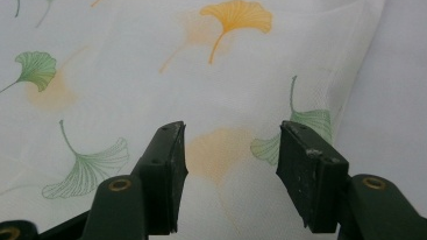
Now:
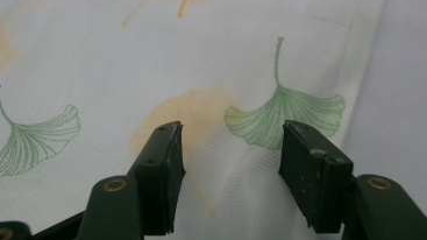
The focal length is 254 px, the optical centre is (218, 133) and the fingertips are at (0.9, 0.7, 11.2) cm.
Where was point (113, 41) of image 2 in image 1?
[153, 85]
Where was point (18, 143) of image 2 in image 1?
[80, 170]
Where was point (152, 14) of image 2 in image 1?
[186, 62]
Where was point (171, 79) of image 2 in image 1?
[203, 118]
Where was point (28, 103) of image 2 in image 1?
[87, 136]
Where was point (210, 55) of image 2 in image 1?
[235, 96]
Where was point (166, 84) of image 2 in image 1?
[199, 122]
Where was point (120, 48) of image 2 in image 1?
[159, 91]
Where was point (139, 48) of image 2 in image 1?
[175, 91]
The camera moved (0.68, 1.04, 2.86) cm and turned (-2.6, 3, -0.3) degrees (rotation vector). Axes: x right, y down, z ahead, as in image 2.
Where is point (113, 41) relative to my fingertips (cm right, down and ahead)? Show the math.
In image 1: (153, 85)
Lens distortion: small
Without the rotation = (153, 85) rotated by (2.6, -3, 0.3) degrees = (138, 72)
Disparity in y = 72 - 41 = 31 px
Pixels from centre = 72 - 133 = -61 px
Depth = (focal length × move down - pixels from centre × move ahead) / disparity = (254 × 1.04 - (-61) × 2.86) / 31 = (264.16 - (-174.46)) / 31 = 438.62 / 31 = 14.1 cm
Right of the camera = (x - centre x) × depth / focal length = (113 - 218) × 14.1 / 254 = -5.8 cm
Down from the camera = (y - centre y) × depth / focal length = (41 - 133) × 14.1 / 254 = -5.1 cm
Offset = (right, down, depth) - fingertips = (-5.8, -5.1, 14.1) - (0.9, 0.7, 11.2) = (-6.7, -5.8, 2.9) cm
Is that point where the fingertips would close? no
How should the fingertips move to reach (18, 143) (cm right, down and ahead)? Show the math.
In image 1: (80, 170)
Lens distortion: small
Without the rotation = (80, 170) rotated by (2.6, -3, 0.3) degrees = (63, 158)
Disparity in x = 63 - 18 = 45 px
Pixels from centre = 63 - 218 = -155 px
Depth = (focal length × move right - pixels from centre × move ahead) / disparity = (254 × 0.68 - (-155) × 2.86) / 45 = (172.72 - (-443.3)) / 45 = 616.02 / 45 = 13.7 cm
Right of the camera = (x - centre x) × depth / focal length = (18 - 218) × 13.7 / 254 = -10.8 cm
Down from the camera = (y - centre y) × depth / focal length = (143 - 133) × 13.7 / 254 = 0.5 cm
Offset = (right, down, depth) - fingertips = (-10.8, 0.5, 13.7) - (0.9, 0.7, 11.2) = (-11.7, -0.2, 2.5) cm
Is that point where the fingertips would close? no
